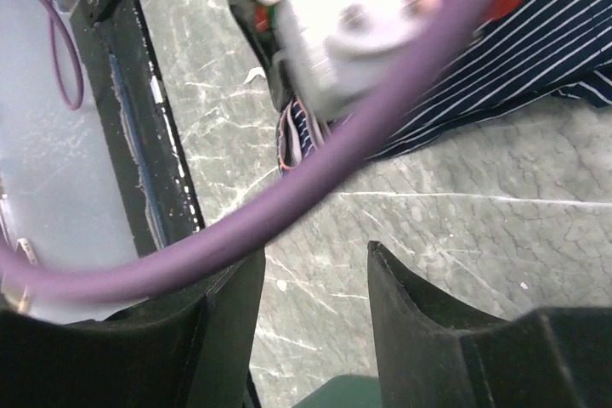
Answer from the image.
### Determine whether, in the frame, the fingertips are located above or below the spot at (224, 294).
above

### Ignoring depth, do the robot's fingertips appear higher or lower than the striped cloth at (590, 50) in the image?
lower

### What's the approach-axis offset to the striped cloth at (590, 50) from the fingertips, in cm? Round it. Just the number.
8

